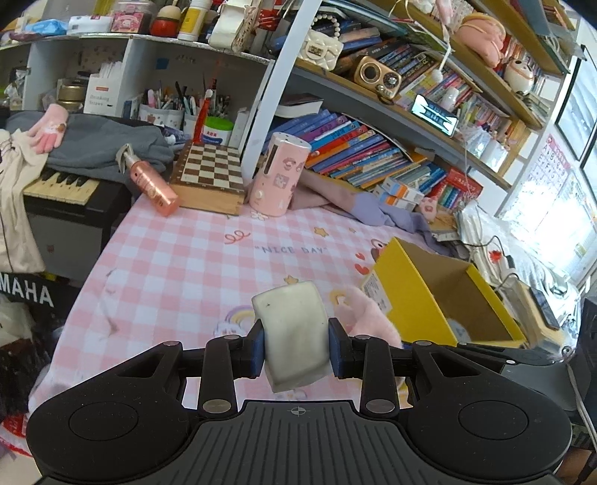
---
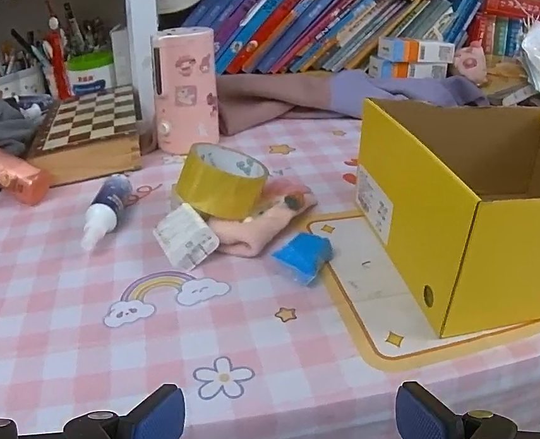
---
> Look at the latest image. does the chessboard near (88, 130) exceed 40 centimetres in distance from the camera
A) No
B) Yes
B)
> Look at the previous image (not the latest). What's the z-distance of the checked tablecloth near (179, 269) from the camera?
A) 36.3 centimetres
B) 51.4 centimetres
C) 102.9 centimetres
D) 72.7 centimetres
A)
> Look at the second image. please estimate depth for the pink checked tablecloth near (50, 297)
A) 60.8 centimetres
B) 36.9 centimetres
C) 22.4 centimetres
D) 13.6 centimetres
B)
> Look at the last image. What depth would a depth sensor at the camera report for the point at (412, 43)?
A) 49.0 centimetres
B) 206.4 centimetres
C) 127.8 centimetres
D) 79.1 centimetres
D)
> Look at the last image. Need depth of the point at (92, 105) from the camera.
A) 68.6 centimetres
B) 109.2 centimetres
A)
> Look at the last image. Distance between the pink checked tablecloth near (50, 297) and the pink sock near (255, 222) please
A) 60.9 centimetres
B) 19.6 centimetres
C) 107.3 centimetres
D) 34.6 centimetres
B)
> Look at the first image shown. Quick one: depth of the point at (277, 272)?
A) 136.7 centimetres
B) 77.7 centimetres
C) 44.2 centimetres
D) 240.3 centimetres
C)
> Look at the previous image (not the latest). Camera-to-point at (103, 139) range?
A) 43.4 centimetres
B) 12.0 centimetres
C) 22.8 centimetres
A)
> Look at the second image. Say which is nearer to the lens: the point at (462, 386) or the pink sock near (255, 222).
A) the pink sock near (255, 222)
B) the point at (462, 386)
B)
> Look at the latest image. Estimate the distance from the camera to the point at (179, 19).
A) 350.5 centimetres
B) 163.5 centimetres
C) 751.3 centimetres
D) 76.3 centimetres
D)
